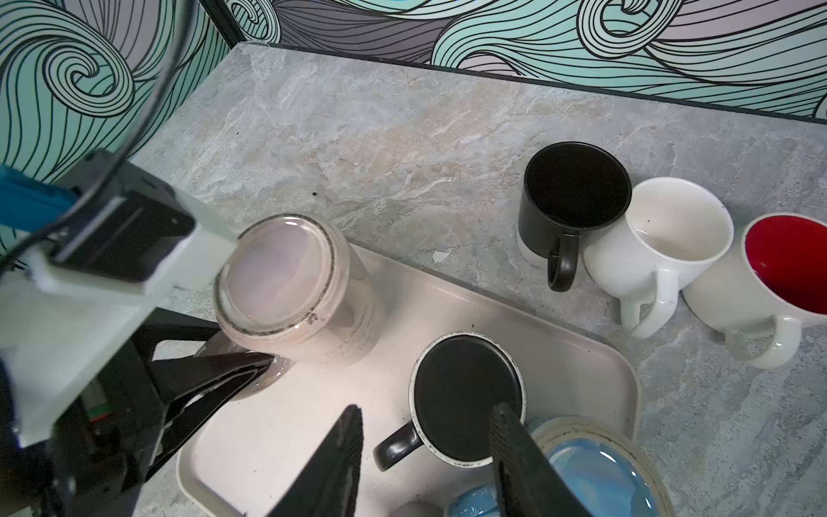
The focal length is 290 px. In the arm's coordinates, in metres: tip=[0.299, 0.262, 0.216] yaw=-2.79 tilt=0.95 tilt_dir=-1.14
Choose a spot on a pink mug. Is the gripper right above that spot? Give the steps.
Pink mug: at (295, 286)
Where the gripper would land: (441, 421)
Offset right in the picture ≈ -0.081 m
Offset up in the picture ≈ 0.064 m
Picture right, in the arm's axes = (cos(yaw), sin(yaw)) = (cos(-2.79), sin(-2.79)) = (-0.939, -0.344)
Picture up, in the arm's axes = (-sin(yaw), cos(yaw)) = (0.344, -0.939)
Move = offset right × picture right + offset up × picture up = -0.081 × (-0.939, -0.344) + 0.064 × (0.344, -0.939) = (0.098, -0.032) m
Goal = tip + move = (0.299, 0.262) + (0.098, -0.032) = (0.397, 0.230) m
Length of the move = √(0.098² + (-0.032)²) = 0.103 m
Lined up (within 0.02 m)? 0.103 ≥ 0.02, so no
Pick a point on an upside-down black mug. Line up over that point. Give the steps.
Upside-down black mug: at (465, 393)
Where the gripper would land: (441, 421)
Offset right in the picture ≈ 0.018 m
Offset up in the picture ≈ 0.016 m
Picture right, in the arm's axes = (cos(yaw), sin(yaw)) = (cos(-2.79), sin(-2.79)) = (-0.939, -0.344)
Picture up, in the arm's axes = (-sin(yaw), cos(yaw)) = (0.344, -0.939)
Move = offset right × picture right + offset up × picture up = 0.018 × (-0.939, -0.344) + 0.016 × (0.344, -0.939) = (-0.011, -0.021) m
Goal = tip + move = (0.299, 0.262) + (-0.011, -0.021) = (0.288, 0.241) m
Length of the move = √((-0.011)² + (-0.021)²) = 0.024 m
Lined up before the move (within 0.02 m)? 0.024 ≥ 0.02, so no
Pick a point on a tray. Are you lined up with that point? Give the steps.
Tray: at (573, 358)
Where the gripper would land: (441, 421)
Offset right in the picture ≈ 0.129 m
Offset up in the picture ≈ 0.054 m
Picture right, in the arm's axes = (cos(yaw), sin(yaw)) = (cos(-2.79), sin(-2.79)) = (-0.939, -0.344)
Picture up, in the arm's axes = (-sin(yaw), cos(yaw)) = (0.344, -0.939)
Move = offset right × picture right + offset up × picture up = 0.129 × (-0.939, -0.344) + 0.054 × (0.344, -0.939) = (-0.103, -0.095) m
Goal = tip + move = (0.299, 0.262) + (-0.103, -0.095) = (0.196, 0.167) m
Length of the move = √((-0.103)² + (-0.095)²) = 0.140 m
Lined up (within 0.02 m)? 0.140 ≥ 0.02, so no
